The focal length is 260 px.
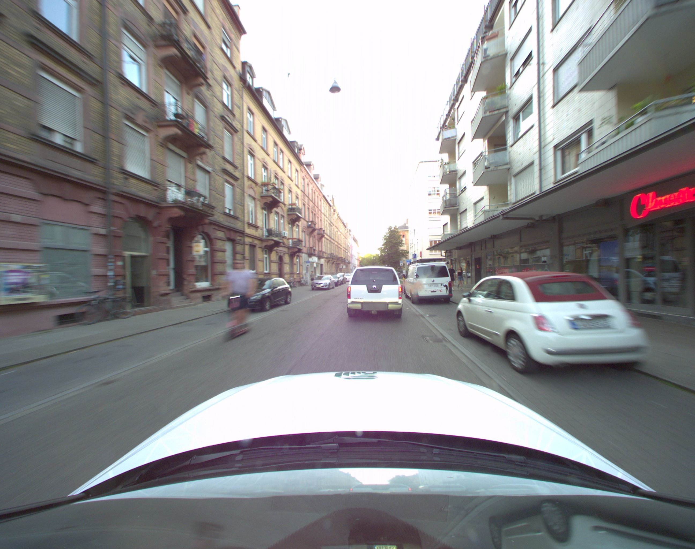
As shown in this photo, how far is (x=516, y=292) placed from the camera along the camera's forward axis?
420 centimetres

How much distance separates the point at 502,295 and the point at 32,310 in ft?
38.1

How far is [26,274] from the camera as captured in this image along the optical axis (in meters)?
6.72

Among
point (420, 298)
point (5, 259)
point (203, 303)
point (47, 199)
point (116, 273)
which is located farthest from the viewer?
point (203, 303)

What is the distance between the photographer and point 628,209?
23.4ft

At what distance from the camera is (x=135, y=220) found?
1129 cm

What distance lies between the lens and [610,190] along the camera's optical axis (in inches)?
286

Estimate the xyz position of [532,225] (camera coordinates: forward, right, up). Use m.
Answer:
(11.52, 7.95, 2.09)

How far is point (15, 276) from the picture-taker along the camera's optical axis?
6525 mm

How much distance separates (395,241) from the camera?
197ft

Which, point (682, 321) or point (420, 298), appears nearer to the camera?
point (682, 321)

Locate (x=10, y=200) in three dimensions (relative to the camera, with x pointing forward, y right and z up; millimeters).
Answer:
(6674, -8787, 1840)

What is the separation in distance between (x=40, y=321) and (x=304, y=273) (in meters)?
26.5

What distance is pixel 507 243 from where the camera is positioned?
13978 millimetres

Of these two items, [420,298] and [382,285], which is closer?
[382,285]

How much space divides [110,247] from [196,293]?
15.3ft

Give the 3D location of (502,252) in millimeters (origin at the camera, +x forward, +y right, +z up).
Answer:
(16910, 9775, 1296)

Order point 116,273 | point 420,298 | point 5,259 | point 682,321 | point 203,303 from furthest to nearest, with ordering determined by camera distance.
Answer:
point 203,303
point 420,298
point 116,273
point 5,259
point 682,321

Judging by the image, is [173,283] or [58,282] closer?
[58,282]

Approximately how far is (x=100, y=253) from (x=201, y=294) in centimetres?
515

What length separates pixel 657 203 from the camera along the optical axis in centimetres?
633

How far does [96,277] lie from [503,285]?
39.4 feet

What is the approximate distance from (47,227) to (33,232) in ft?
1.44
